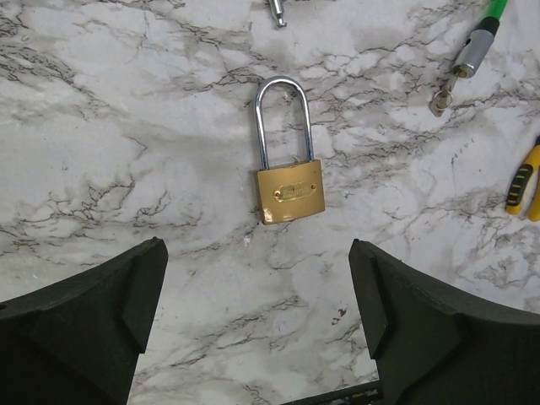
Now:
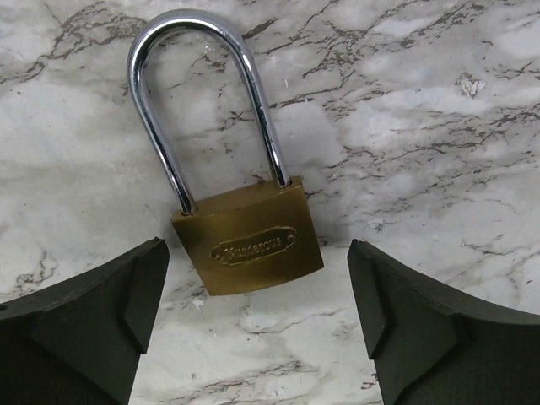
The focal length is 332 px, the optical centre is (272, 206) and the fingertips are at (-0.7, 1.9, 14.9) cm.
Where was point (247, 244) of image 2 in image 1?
[292, 189]
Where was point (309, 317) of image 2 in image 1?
[307, 256]
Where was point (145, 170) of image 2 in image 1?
[242, 146]
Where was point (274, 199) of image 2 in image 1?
[308, 165]
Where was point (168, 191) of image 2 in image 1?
[250, 160]
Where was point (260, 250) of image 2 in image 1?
[298, 193]
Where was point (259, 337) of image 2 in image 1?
[277, 272]
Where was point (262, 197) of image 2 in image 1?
[302, 164]
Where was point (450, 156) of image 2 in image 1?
[375, 161]
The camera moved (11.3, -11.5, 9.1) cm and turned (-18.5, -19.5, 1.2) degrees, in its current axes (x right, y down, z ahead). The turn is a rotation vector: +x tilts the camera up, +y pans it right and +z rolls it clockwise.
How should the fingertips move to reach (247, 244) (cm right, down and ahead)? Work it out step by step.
Match in image 1: (292, 189)
Lens distortion: small
Without the rotation = (292, 189) rotated by (18.5, 19.5, -1.2) degrees = (418, 66)
Parallax in y = 66 - 244 = -178 px
Pixels from centre = 66 - 206 = -140 px
Depth = (focal length × move down - pixels from centre × move ahead) / parallax = (332 × (-11.5) - (-140) × 9.1) / (-178) = (-3818 - (-1274)) / (-178) = -2544 / (-178) = 14.3 cm
Right of the camera = (x - centre x) × depth / focal length = (247 - 272) × 14.3 / 332 = -1.1 cm
Down from the camera = (y - centre y) × depth / focal length = (244 - 206) × 14.3 / 332 = 1.6 cm
From the fingertips = (right, down, depth) - fingertips = (-1.1, 1.6, 14.3) - (-0.7, 1.9, 14.9) = (-0.4, -0.3, -0.6) cm
Between the fingers? yes
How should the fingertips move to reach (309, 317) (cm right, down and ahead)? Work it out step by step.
Match in image 1: (307, 256)
Lens distortion: small
Without the rotation = (307, 256) rotated by (18.5, 19.5, -1.2) degrees = (432, 144)
Parallax in y = 144 - 317 = -173 px
Pixels from centre = 144 - 206 = -62 px
Depth = (focal length × move down - pixels from centre × move ahead) / parallax = (332 × (-11.5) - (-62) × 9.1) / (-173) = (-3818 - (-564.2)) / (-173) = -3253.8 / (-173) = 18.8 cm
Right of the camera = (x - centre x) × depth / focal length = (309 - 272) × 18.8 / 332 = 2.1 cm
Down from the camera = (y - centre y) × depth / focal length = (317 - 206) × 18.8 / 332 = 6.3 cm
From the fingertips = (right, down, depth) - fingertips = (2.1, 6.3, 18.8) - (-0.7, 1.9, 14.9) = (2.8, 4.4, 3.9) cm
Between the fingers? no
